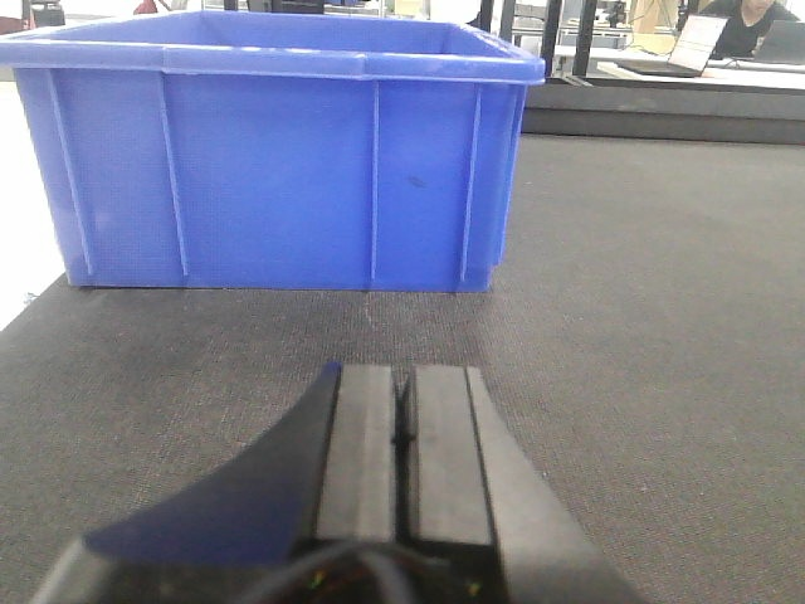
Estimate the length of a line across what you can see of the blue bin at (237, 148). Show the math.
Real size ≈ 32.0 cm
Endpoints: (34, 146), (515, 153)
Apparent size = sqrt((515 - 34)^2 + (153 - 146)^2) = 481 px
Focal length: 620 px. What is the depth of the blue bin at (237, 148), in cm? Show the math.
Distance = focal length * real size / apparent size = 620 * 32.0 / 481 = 41.2 cm
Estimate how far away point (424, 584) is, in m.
0.062
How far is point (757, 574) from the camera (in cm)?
25.5
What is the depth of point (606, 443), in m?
0.325
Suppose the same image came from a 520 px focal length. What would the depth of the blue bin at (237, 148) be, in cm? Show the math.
Distance = focal length * real size / apparent size = 520 * 32.0 / 481 = 34.6 cm
